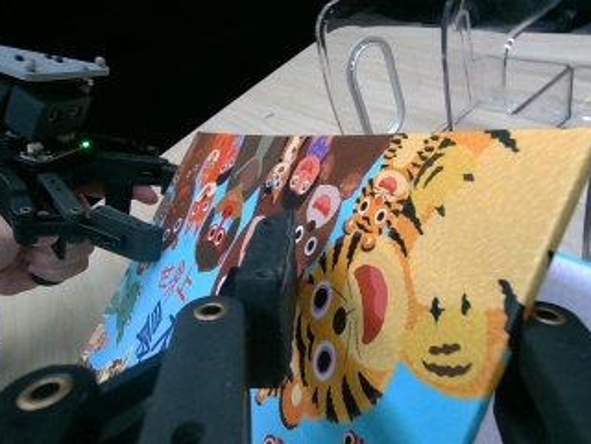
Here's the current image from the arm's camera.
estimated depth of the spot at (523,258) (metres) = 0.06
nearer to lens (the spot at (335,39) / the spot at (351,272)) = spot at (351,272)
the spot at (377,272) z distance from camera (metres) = 0.08
